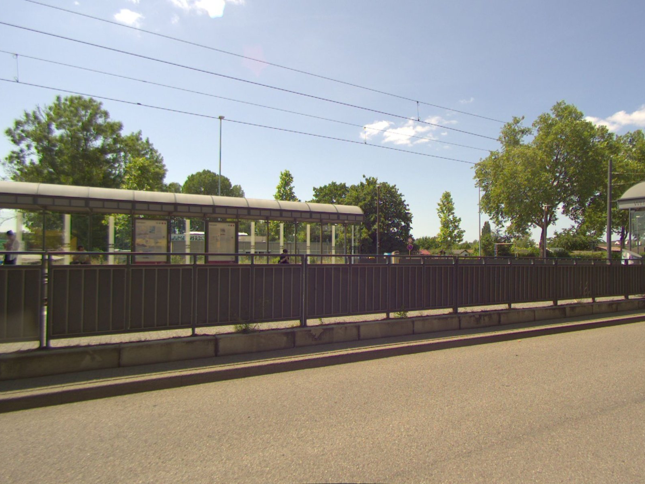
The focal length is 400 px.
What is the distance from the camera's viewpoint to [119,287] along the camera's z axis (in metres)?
4.48

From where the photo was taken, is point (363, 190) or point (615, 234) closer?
point (615, 234)

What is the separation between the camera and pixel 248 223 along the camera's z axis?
18.1 m

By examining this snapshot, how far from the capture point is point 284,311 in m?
5.33

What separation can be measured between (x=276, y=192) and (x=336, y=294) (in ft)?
107

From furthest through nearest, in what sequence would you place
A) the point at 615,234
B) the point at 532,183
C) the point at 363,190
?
the point at 363,190, the point at 615,234, the point at 532,183

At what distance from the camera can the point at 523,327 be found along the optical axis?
6.93 m

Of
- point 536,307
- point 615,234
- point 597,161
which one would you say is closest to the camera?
point 536,307

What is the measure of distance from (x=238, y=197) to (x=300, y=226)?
20.6 m

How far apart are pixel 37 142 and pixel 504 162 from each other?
4992 cm

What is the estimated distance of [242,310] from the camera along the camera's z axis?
5070 millimetres

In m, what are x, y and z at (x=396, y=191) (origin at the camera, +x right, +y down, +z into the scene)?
(13.95, -9.14, 74.31)

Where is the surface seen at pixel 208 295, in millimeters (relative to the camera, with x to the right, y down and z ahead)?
(-1366, 626, 4887)

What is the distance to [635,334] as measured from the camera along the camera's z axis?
6.98 metres

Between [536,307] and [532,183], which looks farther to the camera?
[532,183]

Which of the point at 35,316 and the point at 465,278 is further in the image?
the point at 465,278

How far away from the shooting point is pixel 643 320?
8270 mm

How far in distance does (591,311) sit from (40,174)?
47.3 meters

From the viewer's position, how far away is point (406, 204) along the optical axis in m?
74.1

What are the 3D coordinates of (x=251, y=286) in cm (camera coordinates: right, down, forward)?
(-90, 55, 513)

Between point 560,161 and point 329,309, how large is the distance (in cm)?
4929

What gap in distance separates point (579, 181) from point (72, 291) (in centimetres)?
4998

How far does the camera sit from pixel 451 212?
45.4 meters
